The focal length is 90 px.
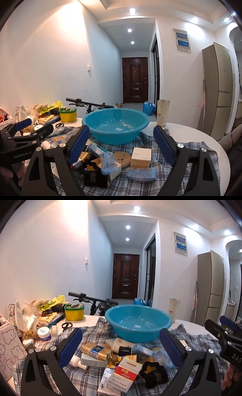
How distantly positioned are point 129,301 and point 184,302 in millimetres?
2682

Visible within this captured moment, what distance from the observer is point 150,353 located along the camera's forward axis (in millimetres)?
263

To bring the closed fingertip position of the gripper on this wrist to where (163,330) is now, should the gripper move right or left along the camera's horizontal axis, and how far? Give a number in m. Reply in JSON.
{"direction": "right", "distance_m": 0.051}

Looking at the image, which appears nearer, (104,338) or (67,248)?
(104,338)

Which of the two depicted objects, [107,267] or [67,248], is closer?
[67,248]

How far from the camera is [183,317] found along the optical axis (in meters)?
1.699

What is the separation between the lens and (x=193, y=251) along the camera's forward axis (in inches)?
52.51

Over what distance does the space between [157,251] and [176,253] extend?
0.405m

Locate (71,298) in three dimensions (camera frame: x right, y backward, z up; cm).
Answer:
(-60.8, -101.9, 3.6)

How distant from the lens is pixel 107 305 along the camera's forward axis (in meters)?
0.836

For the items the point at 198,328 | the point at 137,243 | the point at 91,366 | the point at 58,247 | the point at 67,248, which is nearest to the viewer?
the point at 91,366

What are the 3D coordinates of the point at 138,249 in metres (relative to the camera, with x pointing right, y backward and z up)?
(0.838, -3.821, 2.445)

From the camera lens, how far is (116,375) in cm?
16.8

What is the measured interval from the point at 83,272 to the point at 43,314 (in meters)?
1.023

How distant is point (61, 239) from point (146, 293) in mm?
2964

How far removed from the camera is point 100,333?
40.3cm

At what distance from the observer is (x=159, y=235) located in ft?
4.605

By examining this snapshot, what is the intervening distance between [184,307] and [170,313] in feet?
4.836

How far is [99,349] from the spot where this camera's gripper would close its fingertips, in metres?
0.185

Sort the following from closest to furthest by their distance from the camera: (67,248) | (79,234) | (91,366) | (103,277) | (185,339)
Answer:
1. (91,366)
2. (185,339)
3. (67,248)
4. (79,234)
5. (103,277)

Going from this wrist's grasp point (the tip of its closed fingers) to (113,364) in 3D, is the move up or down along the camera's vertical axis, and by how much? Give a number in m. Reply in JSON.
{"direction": "down", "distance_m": 0.152}

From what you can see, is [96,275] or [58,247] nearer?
[58,247]

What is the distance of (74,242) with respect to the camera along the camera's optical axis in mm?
868

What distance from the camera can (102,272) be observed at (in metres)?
2.382

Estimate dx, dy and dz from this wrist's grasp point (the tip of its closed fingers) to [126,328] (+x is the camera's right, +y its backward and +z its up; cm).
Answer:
(2.1, -19.6, -6.2)

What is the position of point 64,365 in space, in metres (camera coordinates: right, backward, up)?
(-0.050, -0.057, -0.056)

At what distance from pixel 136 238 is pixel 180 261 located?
186.8cm
